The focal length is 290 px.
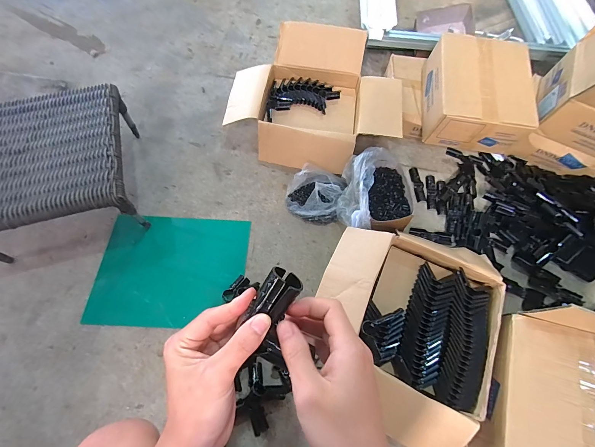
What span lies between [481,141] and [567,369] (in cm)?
62.2

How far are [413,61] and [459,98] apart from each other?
295 mm

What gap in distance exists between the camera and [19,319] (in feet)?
2.405

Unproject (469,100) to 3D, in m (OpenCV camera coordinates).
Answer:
(0.493, -0.353, 0.825)

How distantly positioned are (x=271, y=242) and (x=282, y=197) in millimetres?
157

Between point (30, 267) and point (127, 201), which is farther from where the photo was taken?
point (30, 267)

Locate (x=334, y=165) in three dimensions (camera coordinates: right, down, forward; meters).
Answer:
(0.117, -0.182, 0.909)

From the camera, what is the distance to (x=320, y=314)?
26.7 cm

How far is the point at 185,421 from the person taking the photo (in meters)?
0.231

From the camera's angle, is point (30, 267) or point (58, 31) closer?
point (30, 267)

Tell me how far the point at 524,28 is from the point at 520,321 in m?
1.377

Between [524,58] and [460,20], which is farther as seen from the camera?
[460,20]

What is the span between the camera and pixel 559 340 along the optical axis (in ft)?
1.960

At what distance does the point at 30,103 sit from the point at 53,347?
0.656 metres

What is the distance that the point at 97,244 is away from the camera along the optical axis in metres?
0.842

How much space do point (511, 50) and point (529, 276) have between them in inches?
26.99

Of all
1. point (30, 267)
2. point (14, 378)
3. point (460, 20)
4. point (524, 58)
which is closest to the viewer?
point (14, 378)

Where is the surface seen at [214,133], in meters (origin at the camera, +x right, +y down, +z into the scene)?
(-0.298, -0.324, 1.037)

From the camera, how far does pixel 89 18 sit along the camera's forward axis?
1274mm

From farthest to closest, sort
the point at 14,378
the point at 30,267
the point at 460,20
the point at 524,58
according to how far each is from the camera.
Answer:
the point at 460,20 > the point at 524,58 > the point at 30,267 > the point at 14,378

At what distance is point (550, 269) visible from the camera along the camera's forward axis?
847mm

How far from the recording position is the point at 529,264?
0.832 meters

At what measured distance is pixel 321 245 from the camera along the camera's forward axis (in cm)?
85.8
